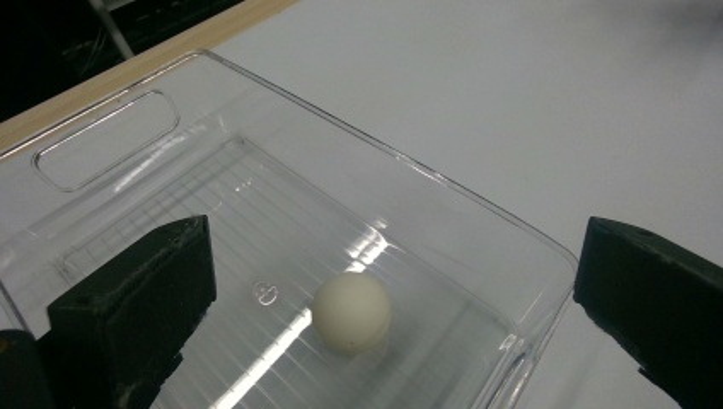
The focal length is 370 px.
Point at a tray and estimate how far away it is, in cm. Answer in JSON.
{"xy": [202, 144], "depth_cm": 31.3}
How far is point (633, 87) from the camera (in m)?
0.33
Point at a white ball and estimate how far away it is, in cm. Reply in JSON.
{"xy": [350, 304], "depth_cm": 18.8}
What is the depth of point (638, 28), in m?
0.38
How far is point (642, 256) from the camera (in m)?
0.07
